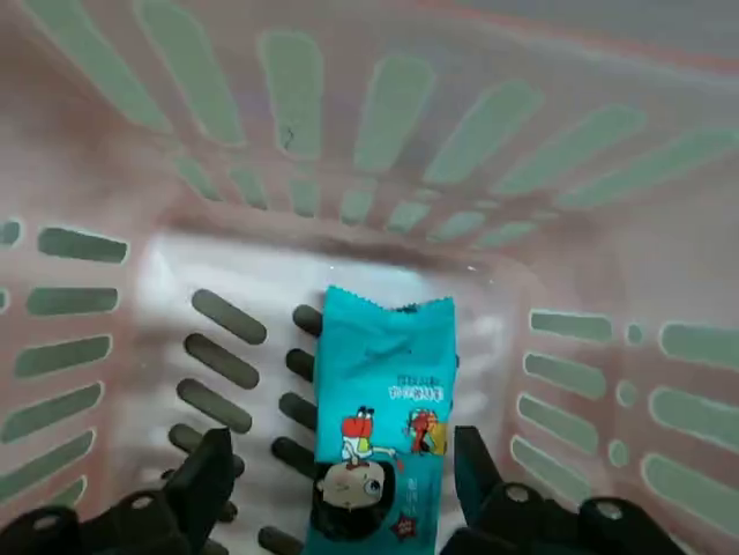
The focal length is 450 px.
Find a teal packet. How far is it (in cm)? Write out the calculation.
Position in the image: (386, 363)
Edges: (318, 420), (446, 433)
Span in the image = √((446 - 318)² + (433 - 420)²) = 129 px
Real span ≈ 4.6 cm
Depth = focal length · real span / span in the image = 450 · 4.6 / 129 = 16.0 cm
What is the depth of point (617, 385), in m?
0.128
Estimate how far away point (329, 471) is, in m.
0.149
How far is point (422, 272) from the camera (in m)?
0.190
